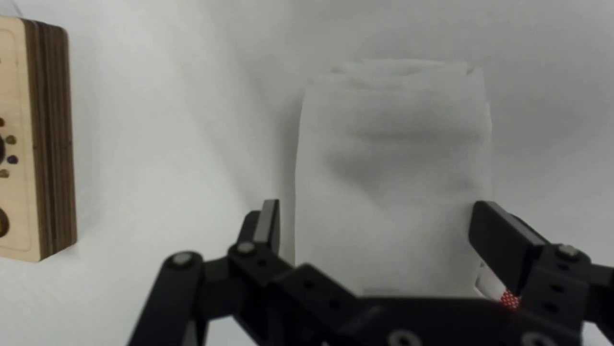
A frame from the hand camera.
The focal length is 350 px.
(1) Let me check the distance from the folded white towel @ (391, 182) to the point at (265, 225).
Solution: 7.2 cm
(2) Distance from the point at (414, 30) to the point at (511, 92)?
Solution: 6.5 cm
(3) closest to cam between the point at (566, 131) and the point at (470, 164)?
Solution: The point at (470, 164)
